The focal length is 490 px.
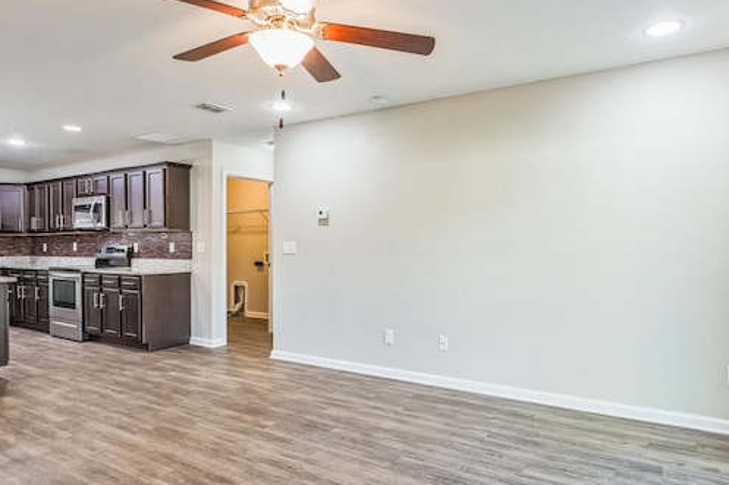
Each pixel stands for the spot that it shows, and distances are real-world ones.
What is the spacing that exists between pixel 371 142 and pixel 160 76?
182 cm

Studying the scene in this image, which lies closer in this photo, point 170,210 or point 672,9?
point 672,9

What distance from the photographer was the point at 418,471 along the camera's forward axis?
8.61 ft

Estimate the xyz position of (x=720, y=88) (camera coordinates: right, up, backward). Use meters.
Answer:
(2.23, 0.96, -3.04)

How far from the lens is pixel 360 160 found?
4606mm

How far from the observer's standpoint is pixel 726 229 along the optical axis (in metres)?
3.03

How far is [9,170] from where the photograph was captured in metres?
7.83

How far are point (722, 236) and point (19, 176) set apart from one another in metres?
9.20

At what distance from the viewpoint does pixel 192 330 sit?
6012 millimetres

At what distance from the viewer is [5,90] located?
3.86 m

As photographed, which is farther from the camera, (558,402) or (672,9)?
(558,402)

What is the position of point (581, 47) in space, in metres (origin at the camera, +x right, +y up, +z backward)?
(1.34, 1.20, -3.02)

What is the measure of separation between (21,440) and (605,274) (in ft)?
12.9

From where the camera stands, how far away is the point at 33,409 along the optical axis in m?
3.65

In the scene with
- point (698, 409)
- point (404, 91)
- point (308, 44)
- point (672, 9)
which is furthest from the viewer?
point (404, 91)

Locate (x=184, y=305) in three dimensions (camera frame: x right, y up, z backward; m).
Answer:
(-2.15, -0.76, -5.94)

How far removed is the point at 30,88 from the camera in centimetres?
383

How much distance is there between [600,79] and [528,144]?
64cm

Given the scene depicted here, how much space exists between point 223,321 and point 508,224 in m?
3.65

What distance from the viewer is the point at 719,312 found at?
305cm

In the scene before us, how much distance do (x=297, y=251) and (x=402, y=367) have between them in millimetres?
1586

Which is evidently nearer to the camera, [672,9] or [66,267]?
[672,9]

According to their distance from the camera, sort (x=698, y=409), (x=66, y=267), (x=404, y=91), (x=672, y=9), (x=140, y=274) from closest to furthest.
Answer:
1. (x=672, y=9)
2. (x=698, y=409)
3. (x=404, y=91)
4. (x=140, y=274)
5. (x=66, y=267)
